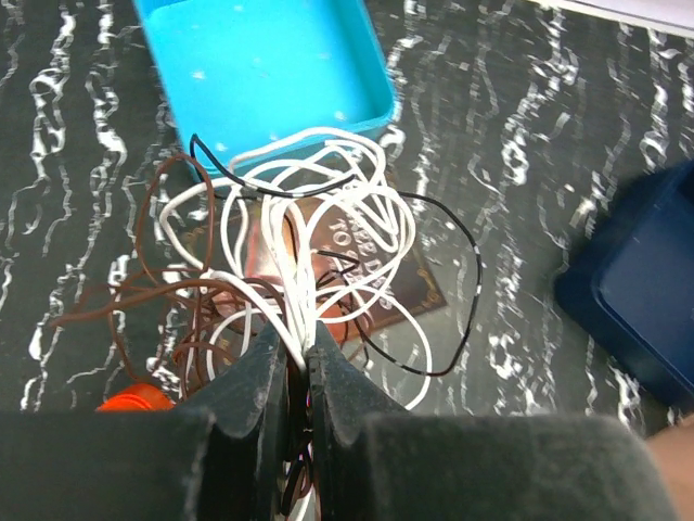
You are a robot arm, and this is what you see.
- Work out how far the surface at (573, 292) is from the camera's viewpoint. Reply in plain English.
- The depth of the surface at (573, 292) is 458 mm.
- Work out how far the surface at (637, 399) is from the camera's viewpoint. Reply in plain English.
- The depth of the surface at (637, 399) is 487 mm.
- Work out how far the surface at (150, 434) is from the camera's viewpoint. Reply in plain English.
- The depth of the surface at (150, 434) is 31 mm.
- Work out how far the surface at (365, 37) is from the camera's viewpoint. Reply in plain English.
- The depth of the surface at (365, 37) is 417 mm.
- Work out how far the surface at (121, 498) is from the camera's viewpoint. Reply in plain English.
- The depth of the surface at (121, 498) is 28 mm.
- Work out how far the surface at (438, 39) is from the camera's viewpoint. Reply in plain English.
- The depth of the surface at (438, 39) is 485 mm.
